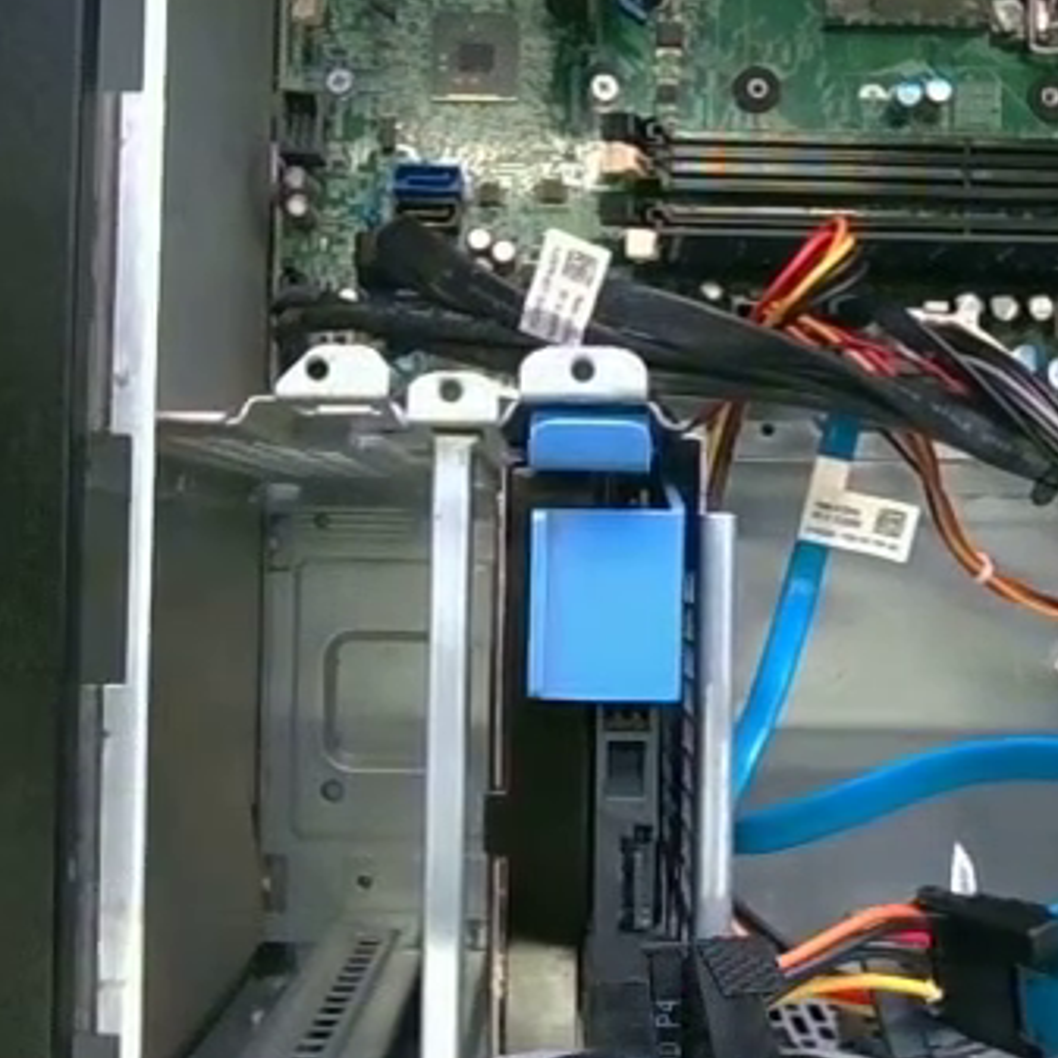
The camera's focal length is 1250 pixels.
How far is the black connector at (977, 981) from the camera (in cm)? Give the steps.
Real span ≈ 1.5 cm
Edges: (964, 1033), (998, 899)
Span in pixels = √((998 - 964)² + (1033 - 899)²) = 138 px
Depth = focal length × real span / span in pixels = 1250 × 1.5 / 138 = 13.6 cm
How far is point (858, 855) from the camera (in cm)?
32.6
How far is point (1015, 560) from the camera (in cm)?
32.3
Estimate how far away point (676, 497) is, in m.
0.18
